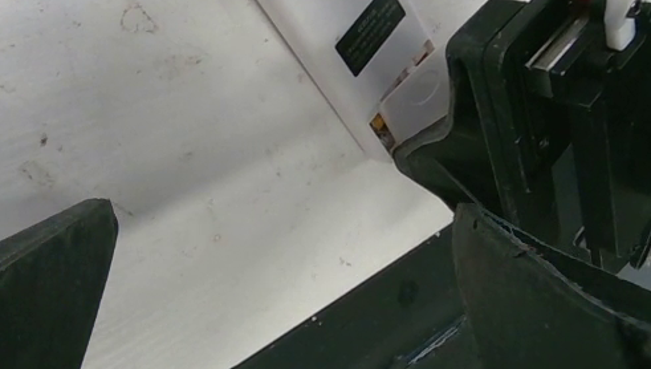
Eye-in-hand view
please estimate depth for point 74,8
(in cm) No need to be exact. Tell me briefly. From the viewpoint of this photo, point 74,8 is 17 cm away.
please estimate depth for point 114,231
(in cm) No need to be exact. Tell me briefly. From the viewpoint of this photo, point 114,231 is 15 cm away.
please estimate depth for point 463,132
(in cm) No need to be exact. Tell me briefly. From the viewpoint of this photo, point 463,132 is 18 cm away.
please estimate depth for point 147,74
(in cm) No need to be exact. Tell me briefly. From the viewpoint of this photo, point 147,74 is 19 cm away.
